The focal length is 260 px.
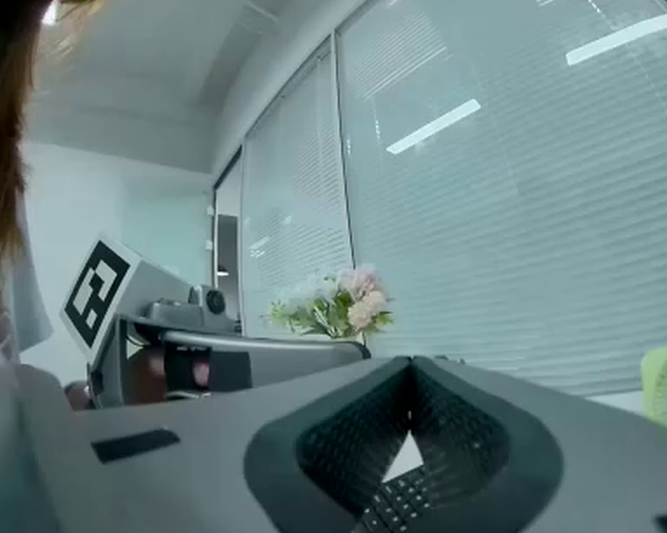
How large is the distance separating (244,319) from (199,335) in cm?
161.3

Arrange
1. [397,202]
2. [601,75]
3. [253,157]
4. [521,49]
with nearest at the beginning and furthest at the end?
[601,75] → [521,49] → [397,202] → [253,157]

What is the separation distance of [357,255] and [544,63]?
0.758m

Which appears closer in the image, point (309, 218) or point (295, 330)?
point (295, 330)

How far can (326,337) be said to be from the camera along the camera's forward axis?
0.558 m

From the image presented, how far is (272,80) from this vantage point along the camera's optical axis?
1.479m

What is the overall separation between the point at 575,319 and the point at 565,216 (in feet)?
0.682

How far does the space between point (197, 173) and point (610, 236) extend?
2.929 meters

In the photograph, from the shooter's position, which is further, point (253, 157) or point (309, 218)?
point (253, 157)

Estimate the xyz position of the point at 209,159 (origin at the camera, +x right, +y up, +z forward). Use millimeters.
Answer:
(-1272, 1011, 2495)

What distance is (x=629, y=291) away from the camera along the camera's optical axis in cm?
28.2

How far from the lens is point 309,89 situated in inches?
45.88

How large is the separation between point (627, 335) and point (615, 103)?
0.456 metres

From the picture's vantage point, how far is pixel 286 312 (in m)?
0.479

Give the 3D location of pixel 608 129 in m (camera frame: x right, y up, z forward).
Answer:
(0.503, 0.248, 0.274)

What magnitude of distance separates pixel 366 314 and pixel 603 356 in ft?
1.508

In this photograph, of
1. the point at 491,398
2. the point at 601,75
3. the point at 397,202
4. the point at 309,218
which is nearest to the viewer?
the point at 491,398

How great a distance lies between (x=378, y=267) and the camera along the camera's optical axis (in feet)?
2.606

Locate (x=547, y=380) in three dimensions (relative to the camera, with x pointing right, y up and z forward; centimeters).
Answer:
(41.6, -25.6, 41.1)

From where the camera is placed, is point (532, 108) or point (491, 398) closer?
point (491, 398)

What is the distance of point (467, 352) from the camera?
565mm

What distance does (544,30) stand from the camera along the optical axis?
32.7cm

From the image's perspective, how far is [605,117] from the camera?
27.4 cm
